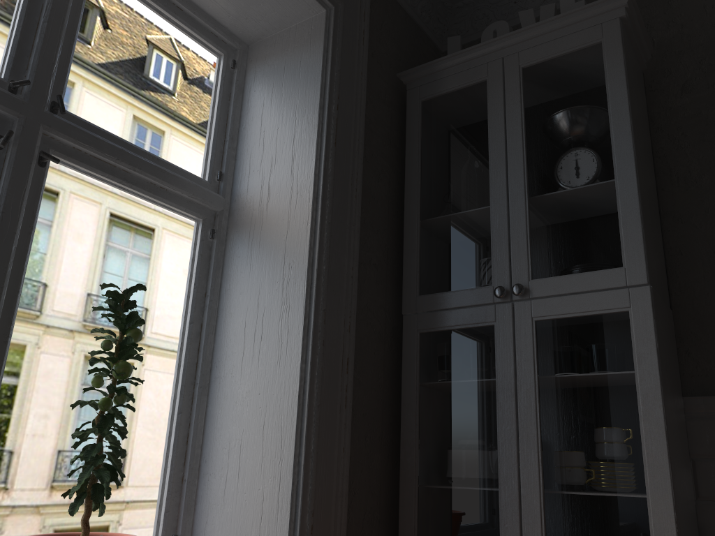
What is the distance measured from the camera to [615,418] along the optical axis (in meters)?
1.67

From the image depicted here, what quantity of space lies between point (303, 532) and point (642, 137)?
1.58 m

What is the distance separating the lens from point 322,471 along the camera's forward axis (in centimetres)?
171

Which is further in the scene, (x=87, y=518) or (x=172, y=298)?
(x=172, y=298)

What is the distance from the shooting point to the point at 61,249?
5330 mm

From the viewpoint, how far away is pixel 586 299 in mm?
1794

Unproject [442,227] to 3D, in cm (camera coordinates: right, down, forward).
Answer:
(20, -14, 215)

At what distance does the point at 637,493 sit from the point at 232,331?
1237mm

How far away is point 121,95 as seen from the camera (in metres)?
6.08

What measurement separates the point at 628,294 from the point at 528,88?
810mm

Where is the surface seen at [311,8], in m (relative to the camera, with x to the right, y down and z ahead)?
(-0.25, -0.89, 2.11)

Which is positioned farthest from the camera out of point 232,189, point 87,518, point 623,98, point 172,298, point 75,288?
point 172,298

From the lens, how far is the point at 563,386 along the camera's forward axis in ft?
5.82

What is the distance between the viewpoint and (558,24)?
6.86 ft

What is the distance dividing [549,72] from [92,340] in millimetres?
4773

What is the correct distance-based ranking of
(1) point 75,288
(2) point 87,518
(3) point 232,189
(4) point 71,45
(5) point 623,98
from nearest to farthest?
(2) point 87,518 < (4) point 71,45 < (5) point 623,98 < (3) point 232,189 < (1) point 75,288

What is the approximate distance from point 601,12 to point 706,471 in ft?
4.82

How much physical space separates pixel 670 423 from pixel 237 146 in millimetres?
1622

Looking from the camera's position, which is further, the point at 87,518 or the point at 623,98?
the point at 623,98

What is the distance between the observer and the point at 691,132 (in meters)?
2.17

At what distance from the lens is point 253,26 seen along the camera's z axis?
2206mm

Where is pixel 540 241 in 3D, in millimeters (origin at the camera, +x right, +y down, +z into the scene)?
(490, -82, 1935)
